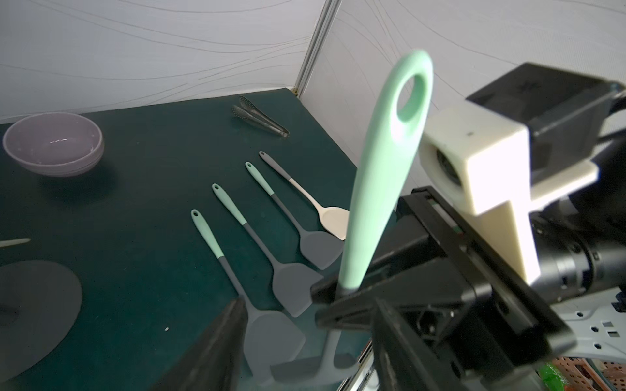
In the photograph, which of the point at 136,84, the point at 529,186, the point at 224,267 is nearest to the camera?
the point at 529,186

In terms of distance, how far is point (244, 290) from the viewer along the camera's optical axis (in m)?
0.41

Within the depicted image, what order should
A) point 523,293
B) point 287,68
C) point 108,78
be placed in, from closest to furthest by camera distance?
point 523,293
point 108,78
point 287,68

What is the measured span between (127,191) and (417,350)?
0.53 m

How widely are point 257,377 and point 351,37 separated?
80.1 centimetres

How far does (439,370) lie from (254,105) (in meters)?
0.69

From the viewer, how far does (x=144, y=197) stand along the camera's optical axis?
430mm

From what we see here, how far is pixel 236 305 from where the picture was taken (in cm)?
8.7

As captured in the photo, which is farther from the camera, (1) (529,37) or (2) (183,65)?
(2) (183,65)

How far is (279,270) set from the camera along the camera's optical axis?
45.2cm

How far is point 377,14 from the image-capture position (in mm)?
598

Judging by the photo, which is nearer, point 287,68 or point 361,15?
point 361,15

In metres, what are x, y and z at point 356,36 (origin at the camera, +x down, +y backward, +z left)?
(-0.425, -0.655, -0.142)

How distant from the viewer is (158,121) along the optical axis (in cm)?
53.4

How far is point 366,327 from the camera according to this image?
0.12 m

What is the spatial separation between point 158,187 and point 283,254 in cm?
28.9

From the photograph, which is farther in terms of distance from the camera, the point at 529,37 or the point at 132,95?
the point at 132,95

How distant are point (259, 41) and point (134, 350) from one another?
0.69 m

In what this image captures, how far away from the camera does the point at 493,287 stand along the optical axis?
11.1 cm

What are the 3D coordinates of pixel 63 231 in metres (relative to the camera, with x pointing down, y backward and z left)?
(0.066, -0.354, 0.397)

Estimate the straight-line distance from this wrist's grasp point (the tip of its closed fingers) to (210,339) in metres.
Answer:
0.04

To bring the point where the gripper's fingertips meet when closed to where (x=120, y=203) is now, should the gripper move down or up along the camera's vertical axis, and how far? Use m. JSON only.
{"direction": "up", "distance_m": 0.025}

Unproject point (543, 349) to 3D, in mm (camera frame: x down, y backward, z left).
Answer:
(64, -93, -100)

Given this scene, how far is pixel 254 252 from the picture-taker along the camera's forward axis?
0.46 meters

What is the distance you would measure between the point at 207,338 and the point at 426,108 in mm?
103

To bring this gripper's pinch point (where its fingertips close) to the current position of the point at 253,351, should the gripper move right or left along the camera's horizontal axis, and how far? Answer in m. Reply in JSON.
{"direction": "left", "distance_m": 0.091}

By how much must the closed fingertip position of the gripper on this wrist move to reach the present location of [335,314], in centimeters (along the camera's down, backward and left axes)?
(1.5, -2.6, -1.5)
